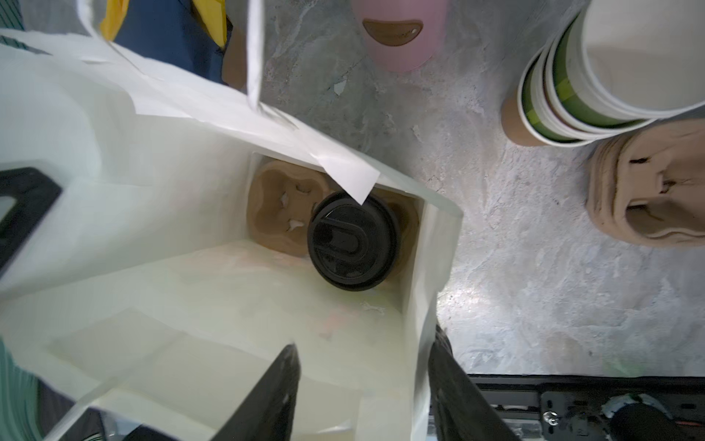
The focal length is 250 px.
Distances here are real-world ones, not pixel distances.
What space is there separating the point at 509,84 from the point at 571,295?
0.849 feet

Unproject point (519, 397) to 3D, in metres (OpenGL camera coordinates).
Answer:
(0.213, -0.230, -0.338)

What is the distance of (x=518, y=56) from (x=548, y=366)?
1.219 ft

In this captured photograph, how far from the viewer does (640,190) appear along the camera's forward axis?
0.261 metres

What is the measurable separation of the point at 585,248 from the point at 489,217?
11.8 centimetres

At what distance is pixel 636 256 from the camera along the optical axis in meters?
0.295

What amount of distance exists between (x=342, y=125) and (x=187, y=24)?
8.82 inches

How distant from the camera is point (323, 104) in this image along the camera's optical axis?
0.348 m

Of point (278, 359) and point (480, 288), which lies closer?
point (278, 359)

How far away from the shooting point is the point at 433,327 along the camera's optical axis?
0.094 meters

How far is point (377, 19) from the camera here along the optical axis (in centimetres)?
22.4

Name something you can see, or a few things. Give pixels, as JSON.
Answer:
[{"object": "brown cardboard carrier", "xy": [274, 206]}]

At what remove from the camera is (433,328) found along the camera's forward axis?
0.094m

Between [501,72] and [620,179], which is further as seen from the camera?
[501,72]

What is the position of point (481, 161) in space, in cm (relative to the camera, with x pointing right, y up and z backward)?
(15.1, 6.6, -31.7)

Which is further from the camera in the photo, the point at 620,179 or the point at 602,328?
the point at 602,328

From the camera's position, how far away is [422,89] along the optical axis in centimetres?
32.1

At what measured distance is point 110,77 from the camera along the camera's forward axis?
0.104m
